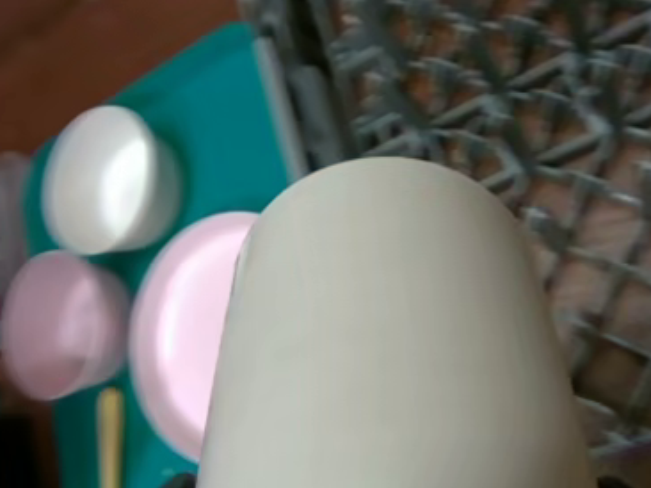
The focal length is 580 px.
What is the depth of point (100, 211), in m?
0.492
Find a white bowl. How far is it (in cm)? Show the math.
Pixel: (109, 202)
Endpoints: (111, 105), (111, 250)
Apparent span = 250 - 105 = 145 px
Physical span ≈ 11.7 cm
Depth = focal length · physical span / apparent span = 580 · 11.7 / 145 = 46.8 cm
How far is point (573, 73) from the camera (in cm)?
34.3
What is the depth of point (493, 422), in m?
0.073
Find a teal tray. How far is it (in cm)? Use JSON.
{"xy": [200, 100], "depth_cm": 48.1}
